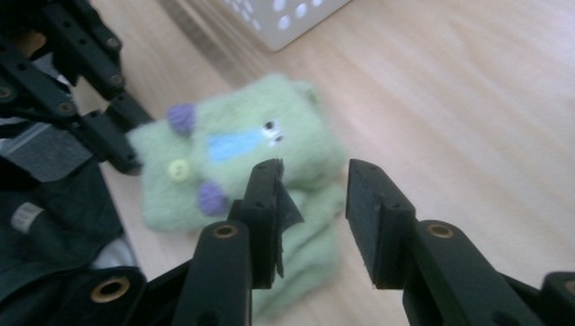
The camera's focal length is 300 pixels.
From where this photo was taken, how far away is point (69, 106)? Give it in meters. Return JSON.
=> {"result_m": 0.146}
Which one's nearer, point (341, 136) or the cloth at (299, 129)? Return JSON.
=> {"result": "cloth at (299, 129)"}
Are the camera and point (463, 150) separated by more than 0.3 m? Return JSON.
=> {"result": false}
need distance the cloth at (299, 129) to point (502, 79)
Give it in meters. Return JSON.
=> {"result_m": 0.137}
